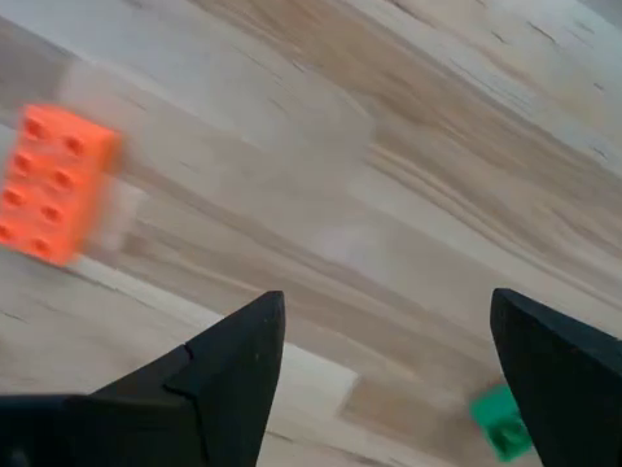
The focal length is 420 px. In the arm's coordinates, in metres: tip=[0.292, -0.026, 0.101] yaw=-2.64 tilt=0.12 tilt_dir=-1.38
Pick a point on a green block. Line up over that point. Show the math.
Green block: at (495, 414)
Where the gripper would land: (364, 216)
Offset right in the picture ≈ 0.077 m
Offset up in the picture ≈ -0.117 m
Picture right, in the arm's axes = (cos(yaw), sin(yaw)) = (cos(-2.64), sin(-2.64)) = (-0.877, -0.481)
Picture up, in the arm's axes = (-sin(yaw), cos(yaw)) = (0.481, -0.877)
Move = offset right × picture right + offset up × picture up = 0.077 × (-0.877, -0.481) + (-0.117) × (0.481, -0.877) = (-0.124, 0.066) m
Target = tip + move = (0.292, -0.026) + (-0.124, 0.066) = (0.168, 0.040) m
Distance to move = √((-0.124)² + 0.066²) = 0.140 m
Lined up before moving (within 0.02 m)? 0.140 ≥ 0.02, so no
